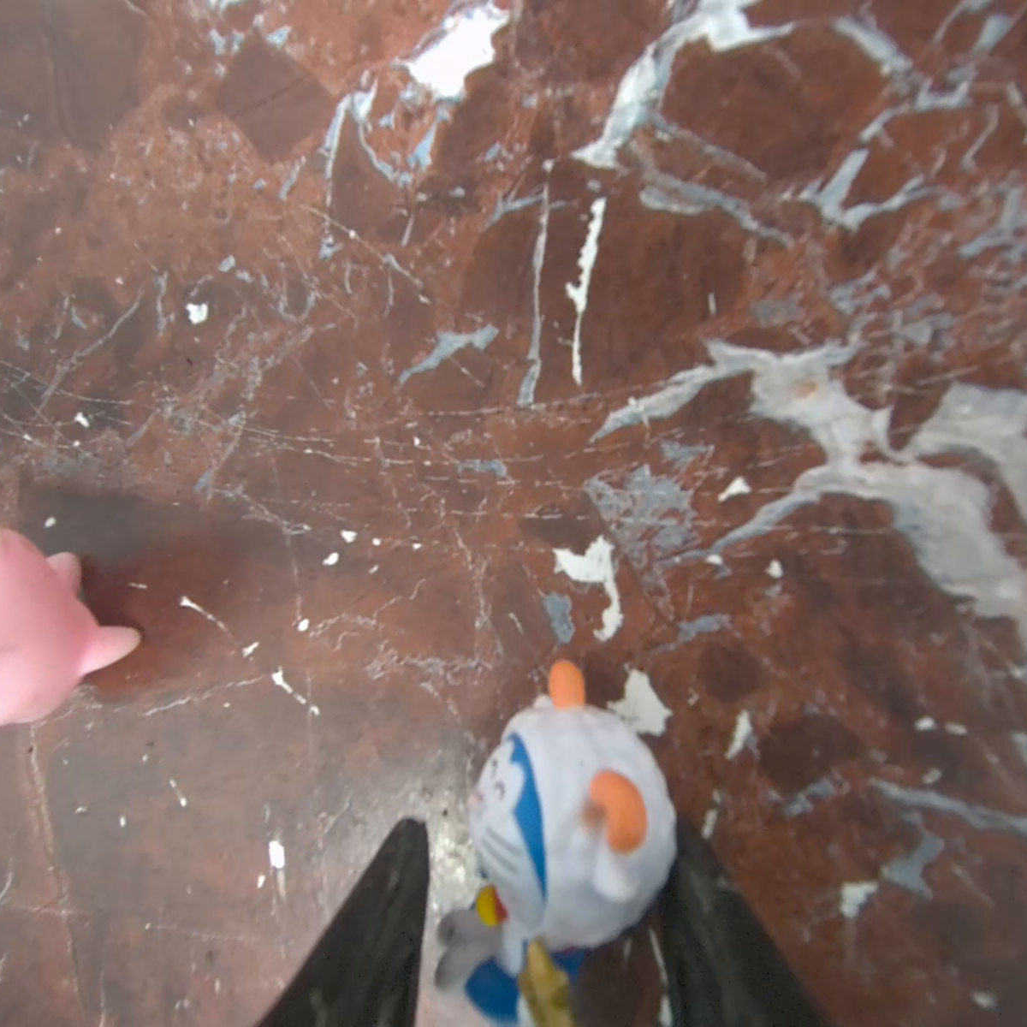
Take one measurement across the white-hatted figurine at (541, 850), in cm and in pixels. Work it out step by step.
Real span ≈ 2.8 cm
Edge pixels: (467, 805), (645, 914)
Span in the image = √((645 − 467)² + (914 − 805)²) = 209 px
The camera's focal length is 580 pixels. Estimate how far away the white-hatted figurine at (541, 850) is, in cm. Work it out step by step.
Depth = focal length × real span ÷ span in the image = 580 × 2.8 ÷ 209 = 7.8 cm
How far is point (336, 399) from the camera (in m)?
0.122
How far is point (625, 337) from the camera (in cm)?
10.4
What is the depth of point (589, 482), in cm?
10.5
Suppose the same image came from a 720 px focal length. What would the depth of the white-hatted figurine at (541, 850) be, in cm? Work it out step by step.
Depth = focal length × real span ÷ span in the image = 720 × 2.8 ÷ 209 = 9.6 cm
